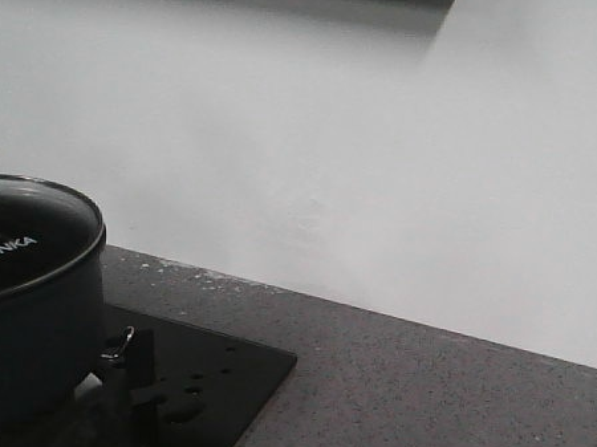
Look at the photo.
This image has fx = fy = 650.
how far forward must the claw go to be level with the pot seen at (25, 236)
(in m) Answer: Moving straight along its axis, the tool tip reaches the level of the pot seen at (25, 236) after 0.247 m.
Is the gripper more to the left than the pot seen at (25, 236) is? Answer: Nope.
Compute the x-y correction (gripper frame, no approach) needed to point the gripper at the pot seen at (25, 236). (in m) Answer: The in-plane displacement from the gripper axis to the pot seen at (25, 236) amounts to 0.193 m left and 0.050 m down.
